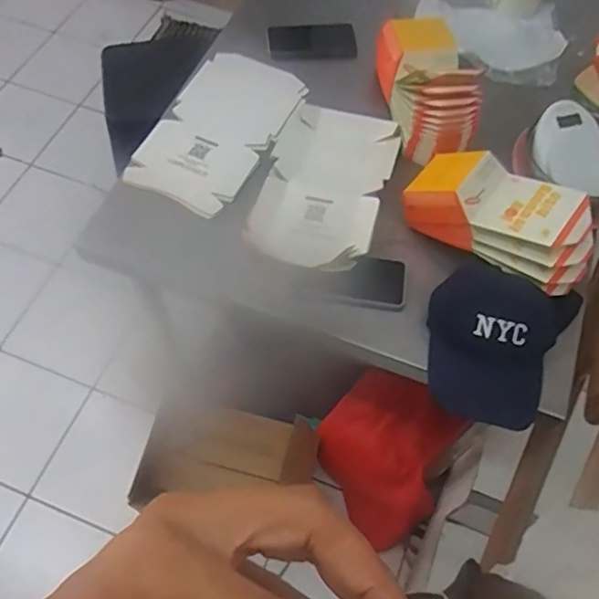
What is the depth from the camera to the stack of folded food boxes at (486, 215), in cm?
78.3
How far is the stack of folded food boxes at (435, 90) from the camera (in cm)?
89.8
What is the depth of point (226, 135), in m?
0.922
